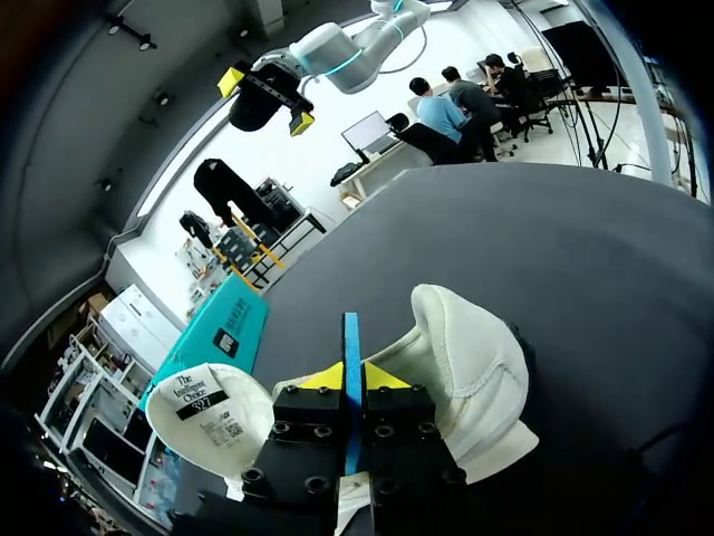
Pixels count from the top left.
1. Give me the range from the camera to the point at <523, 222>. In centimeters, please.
23.7 centimeters.
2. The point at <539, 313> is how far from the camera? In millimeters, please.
152 millimeters.
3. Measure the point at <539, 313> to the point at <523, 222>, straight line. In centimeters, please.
14.1 centimeters.
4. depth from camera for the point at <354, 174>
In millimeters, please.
2409 millimeters.
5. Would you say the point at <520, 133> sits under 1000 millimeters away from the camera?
No.
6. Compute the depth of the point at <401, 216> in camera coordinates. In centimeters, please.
52.6 centimeters.
